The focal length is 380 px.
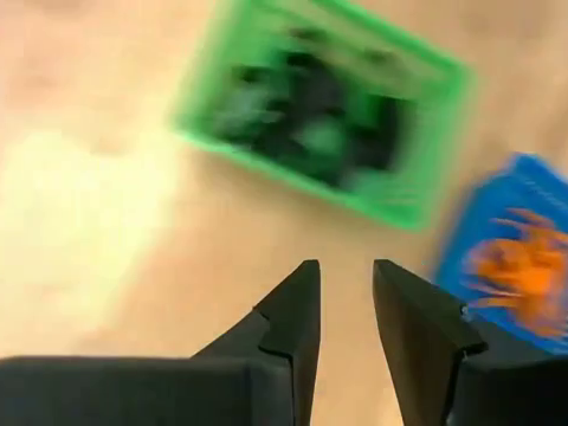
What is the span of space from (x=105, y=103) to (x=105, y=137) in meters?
0.02

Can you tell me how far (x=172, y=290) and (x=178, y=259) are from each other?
20mm

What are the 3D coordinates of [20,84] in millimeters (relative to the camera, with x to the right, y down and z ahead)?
(-157, -77, 239)

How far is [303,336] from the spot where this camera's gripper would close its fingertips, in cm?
4.3

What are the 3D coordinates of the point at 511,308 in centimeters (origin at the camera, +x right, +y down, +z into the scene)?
(17.2, 7.2, 27.5)

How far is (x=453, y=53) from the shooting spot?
294 mm

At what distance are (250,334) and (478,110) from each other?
29.9cm

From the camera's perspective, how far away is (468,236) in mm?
259

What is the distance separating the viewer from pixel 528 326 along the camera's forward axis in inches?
10.97

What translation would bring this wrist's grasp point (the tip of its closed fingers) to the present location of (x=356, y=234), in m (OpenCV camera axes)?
(0.035, -0.004, 0.164)

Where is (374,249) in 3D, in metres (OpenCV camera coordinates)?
(0.066, 0.026, 0.275)

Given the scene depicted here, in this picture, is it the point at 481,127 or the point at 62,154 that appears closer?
the point at 62,154

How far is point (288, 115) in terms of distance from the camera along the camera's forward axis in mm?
235

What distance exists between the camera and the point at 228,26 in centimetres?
23.6

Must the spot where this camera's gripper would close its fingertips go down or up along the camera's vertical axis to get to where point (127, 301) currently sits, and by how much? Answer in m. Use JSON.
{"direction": "down", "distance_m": 0.035}

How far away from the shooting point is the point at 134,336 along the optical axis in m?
0.24

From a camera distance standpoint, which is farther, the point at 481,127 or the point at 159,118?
the point at 481,127

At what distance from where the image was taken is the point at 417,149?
267mm

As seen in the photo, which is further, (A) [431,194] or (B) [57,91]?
(A) [431,194]

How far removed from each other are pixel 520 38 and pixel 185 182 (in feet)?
0.97

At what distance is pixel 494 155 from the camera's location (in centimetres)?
29.6

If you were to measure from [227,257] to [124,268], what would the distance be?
6.3cm

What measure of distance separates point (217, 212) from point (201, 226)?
0.01m

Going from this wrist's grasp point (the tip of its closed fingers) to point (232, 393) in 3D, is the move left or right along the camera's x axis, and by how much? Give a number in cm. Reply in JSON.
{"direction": "left", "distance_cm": 2.3}

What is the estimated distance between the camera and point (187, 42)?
0.26 meters
